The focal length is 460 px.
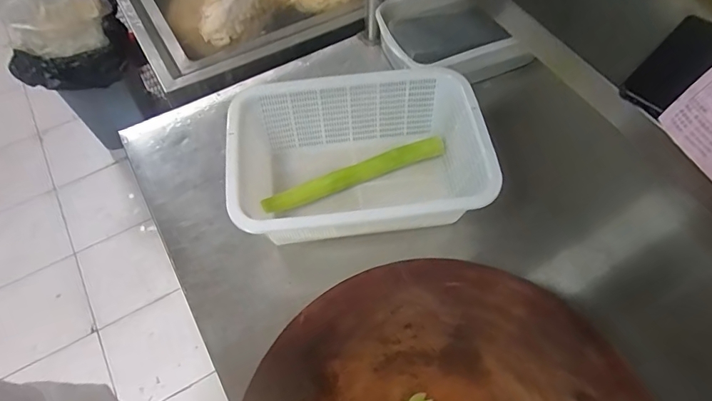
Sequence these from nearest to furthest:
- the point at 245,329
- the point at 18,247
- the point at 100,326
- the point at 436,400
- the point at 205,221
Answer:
the point at 436,400, the point at 245,329, the point at 205,221, the point at 100,326, the point at 18,247

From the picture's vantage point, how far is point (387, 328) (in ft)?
1.878

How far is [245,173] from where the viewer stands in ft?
2.226

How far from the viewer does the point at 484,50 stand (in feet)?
2.694

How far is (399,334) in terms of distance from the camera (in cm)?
56.9

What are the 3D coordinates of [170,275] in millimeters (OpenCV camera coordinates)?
(-631, 253, 1549)

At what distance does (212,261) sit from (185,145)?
0.234 meters

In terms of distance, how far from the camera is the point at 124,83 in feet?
4.920

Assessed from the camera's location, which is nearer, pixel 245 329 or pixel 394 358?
pixel 394 358

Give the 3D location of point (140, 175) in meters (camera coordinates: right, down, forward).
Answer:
(-0.374, -0.043, 0.791)

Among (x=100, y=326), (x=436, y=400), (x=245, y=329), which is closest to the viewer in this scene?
(x=436, y=400)

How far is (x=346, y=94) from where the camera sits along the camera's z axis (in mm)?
741

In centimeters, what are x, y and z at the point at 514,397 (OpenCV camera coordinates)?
(18.5, 22.9, 53.2)

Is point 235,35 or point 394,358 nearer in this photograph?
point 394,358

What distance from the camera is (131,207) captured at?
1777 millimetres

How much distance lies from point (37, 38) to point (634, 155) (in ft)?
5.177

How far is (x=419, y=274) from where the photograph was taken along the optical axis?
0.599 meters

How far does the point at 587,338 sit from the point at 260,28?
2.860ft

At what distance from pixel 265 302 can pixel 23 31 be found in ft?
3.957

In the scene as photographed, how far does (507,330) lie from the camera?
56.7 cm

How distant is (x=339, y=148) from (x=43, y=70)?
1121 millimetres

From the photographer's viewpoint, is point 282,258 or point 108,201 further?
point 108,201

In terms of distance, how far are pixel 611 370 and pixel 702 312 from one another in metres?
0.514
